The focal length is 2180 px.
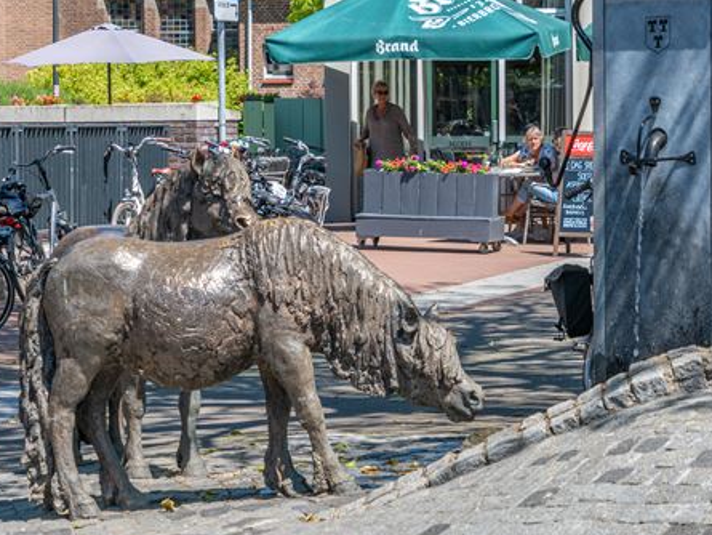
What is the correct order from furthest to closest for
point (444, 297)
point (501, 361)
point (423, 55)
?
point (423, 55), point (444, 297), point (501, 361)

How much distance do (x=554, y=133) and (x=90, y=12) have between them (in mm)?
31108

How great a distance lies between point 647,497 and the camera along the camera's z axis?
7.32 m

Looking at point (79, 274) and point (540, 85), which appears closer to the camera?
point (79, 274)

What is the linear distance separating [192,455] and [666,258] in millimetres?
2443

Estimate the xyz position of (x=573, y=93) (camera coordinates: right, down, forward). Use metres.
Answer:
(3.03, -2.42, 30.32)

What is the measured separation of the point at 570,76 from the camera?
3040cm

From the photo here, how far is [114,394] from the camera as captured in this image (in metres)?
9.83

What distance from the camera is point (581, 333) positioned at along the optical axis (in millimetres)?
10557

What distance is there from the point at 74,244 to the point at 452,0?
16.4 meters

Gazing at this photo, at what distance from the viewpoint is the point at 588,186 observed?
1245 cm

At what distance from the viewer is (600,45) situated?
32.4 ft

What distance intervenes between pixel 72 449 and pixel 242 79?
42.2 meters

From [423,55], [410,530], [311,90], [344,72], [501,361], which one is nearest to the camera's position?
[410,530]

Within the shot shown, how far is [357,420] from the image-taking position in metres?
12.5

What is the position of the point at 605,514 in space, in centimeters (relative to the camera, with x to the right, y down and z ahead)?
(83, 83, 729)

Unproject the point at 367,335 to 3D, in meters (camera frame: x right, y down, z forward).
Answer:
(0.05, 0.28, 9.08)

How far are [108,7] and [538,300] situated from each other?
41.6 meters

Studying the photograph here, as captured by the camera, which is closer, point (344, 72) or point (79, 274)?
point (79, 274)

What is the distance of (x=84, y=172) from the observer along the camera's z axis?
2525 centimetres

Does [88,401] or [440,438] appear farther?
[440,438]

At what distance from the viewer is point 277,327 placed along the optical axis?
9091 mm

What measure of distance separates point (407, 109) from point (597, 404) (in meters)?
22.4
